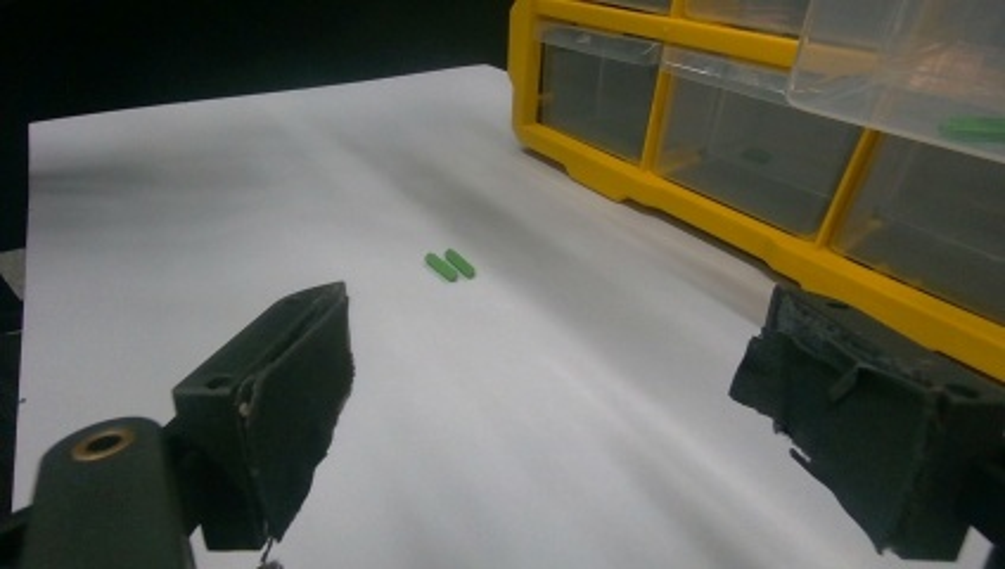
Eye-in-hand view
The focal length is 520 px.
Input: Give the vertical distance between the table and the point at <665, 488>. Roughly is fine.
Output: 0 centimeters
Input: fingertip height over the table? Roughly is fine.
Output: 9 centimeters
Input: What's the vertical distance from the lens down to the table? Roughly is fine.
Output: 16 centimeters
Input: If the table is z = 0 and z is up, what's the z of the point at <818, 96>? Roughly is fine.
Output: 12 centimeters
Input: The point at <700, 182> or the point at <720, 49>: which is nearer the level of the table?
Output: The point at <700, 182>
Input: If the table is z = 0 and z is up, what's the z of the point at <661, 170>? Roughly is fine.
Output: 3 centimeters
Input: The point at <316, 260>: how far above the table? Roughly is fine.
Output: 0 centimeters
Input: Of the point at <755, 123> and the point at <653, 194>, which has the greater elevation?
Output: The point at <755, 123>
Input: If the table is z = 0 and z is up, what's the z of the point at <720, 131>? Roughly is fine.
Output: 6 centimeters
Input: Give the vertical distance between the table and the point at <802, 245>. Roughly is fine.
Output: 2 centimeters
